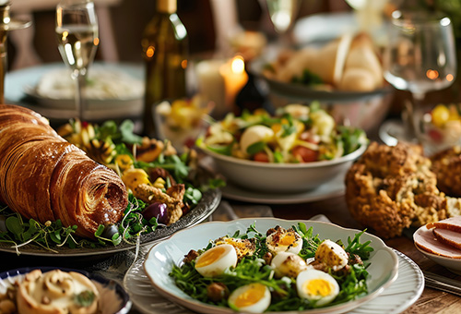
> The surface at [23, 184] is how far from the camera, in m? Reply in plain English.
The depth at the surface at [23, 184] is 1.12 m.
> Please tell me the depth of the crusty bread roll at [361, 66] as seen from the camera. Give it in m. Reply in plain English.
In this image, the depth of the crusty bread roll at [361, 66] is roughly 1.62 m.
> Is the gap between the camera and the wine glass at [419, 59] smaller than 4 m? Yes or no?
yes
